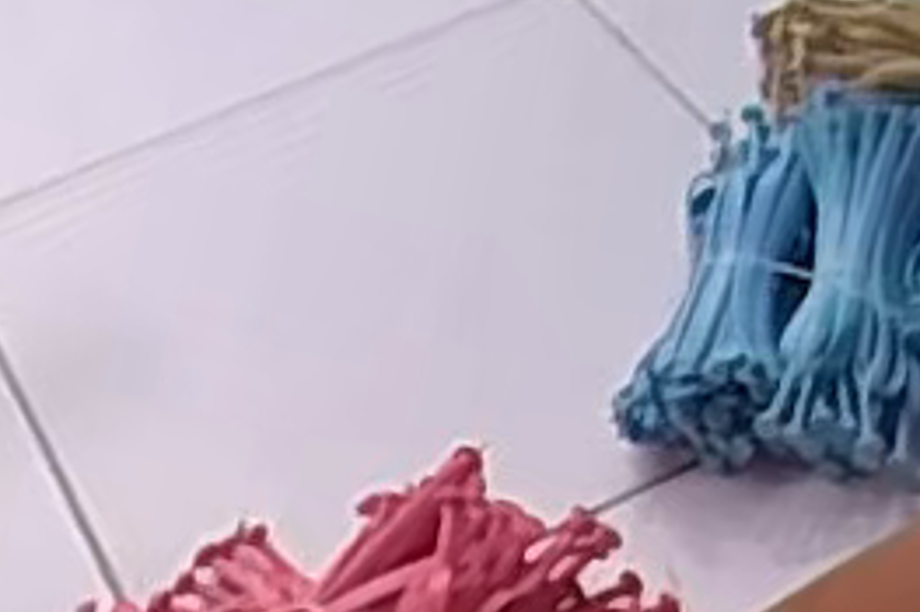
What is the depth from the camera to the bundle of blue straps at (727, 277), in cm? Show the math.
Opposite edges: (767, 112), (674, 460)
Real size across the line of sight ≈ 17.7 cm
Apparent size = √((767 - 674)² + (460 - 112)²) = 360 px
Focal length ≈ 2060 px
Distance from the camera = focal length · real size / apparent size = 2060 · 17.7 / 360 = 101.3 cm
